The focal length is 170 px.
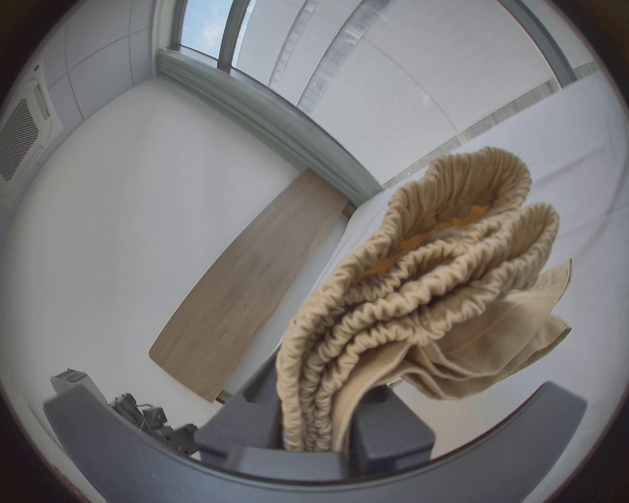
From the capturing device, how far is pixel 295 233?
38.88 inches

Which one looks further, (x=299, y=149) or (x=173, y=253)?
(x=299, y=149)

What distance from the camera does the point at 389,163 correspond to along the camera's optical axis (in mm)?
939

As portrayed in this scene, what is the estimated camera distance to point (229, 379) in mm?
650

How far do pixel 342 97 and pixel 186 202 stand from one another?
1.086 m

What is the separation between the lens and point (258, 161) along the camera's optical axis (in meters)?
1.095

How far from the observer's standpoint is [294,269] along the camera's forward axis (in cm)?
92.7

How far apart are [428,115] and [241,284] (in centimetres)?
128.7

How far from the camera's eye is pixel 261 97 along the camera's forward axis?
2.747ft

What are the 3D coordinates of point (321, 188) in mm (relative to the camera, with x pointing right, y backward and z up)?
(54, -1156, 446)

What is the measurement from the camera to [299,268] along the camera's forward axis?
0.941m

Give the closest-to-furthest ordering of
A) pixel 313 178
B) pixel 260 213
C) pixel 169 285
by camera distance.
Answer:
pixel 169 285 < pixel 260 213 < pixel 313 178

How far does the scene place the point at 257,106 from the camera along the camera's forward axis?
88.8 cm

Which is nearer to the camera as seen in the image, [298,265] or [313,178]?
[298,265]

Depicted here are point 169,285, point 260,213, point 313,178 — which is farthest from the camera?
point 313,178

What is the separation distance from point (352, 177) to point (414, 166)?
399 mm

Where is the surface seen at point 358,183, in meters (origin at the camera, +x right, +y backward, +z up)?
(0.303, -1.073, 0.462)

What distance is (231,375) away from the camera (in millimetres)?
658

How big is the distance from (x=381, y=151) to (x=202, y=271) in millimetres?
1227

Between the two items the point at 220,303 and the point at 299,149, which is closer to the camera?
the point at 220,303

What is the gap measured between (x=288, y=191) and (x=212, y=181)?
1.583ft

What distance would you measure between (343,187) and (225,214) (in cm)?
80.1

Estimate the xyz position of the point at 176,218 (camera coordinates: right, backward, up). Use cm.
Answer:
(-75.4, -77.0, 18.7)
